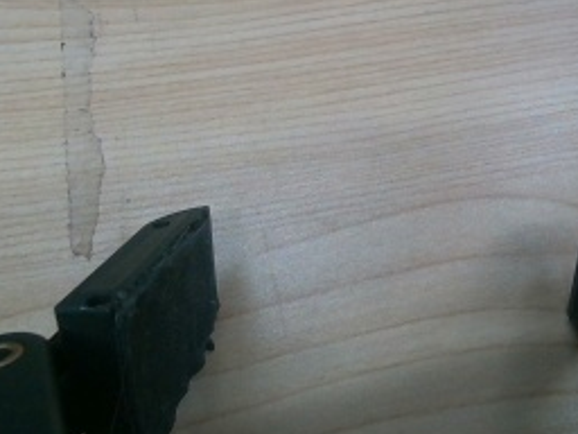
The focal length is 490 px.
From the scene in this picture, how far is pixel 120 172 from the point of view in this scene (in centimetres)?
12.5

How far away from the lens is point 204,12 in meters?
0.14

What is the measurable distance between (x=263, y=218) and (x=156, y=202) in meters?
0.03

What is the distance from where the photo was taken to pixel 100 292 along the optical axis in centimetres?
6.9

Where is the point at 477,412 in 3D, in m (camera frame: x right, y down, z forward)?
(0.038, 0.040, 0.095)

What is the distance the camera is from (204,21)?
0.14 m

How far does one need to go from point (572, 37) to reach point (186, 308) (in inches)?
4.94

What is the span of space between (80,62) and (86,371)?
9.9 cm

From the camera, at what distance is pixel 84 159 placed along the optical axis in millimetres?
127

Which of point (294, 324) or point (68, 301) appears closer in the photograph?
point (68, 301)

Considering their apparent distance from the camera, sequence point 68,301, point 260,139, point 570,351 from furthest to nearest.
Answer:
point 260,139
point 570,351
point 68,301

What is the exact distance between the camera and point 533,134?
4.68 inches

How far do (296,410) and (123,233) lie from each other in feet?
0.18

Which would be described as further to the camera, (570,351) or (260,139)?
(260,139)

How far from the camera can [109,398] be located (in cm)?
6.8

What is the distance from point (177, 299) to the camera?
0.265 feet

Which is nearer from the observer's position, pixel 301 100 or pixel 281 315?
pixel 281 315

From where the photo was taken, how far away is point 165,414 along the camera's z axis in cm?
7.7

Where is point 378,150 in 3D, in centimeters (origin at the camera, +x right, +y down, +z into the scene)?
(2.3, -1.7, 12.2)

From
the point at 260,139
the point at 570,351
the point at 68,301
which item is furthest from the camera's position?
the point at 260,139

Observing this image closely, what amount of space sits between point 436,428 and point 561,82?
0.311ft

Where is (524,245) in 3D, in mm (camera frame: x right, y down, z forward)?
(55, 7, 108)
